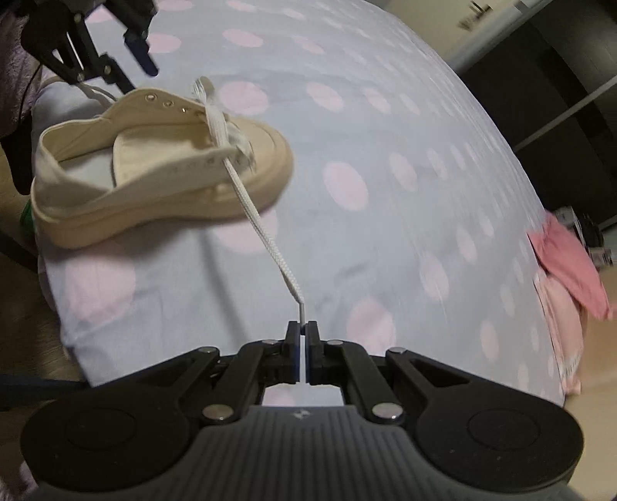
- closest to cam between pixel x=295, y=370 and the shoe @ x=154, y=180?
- Looks like pixel x=295, y=370.
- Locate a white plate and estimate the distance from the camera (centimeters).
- I can't find the white plate in this picture.
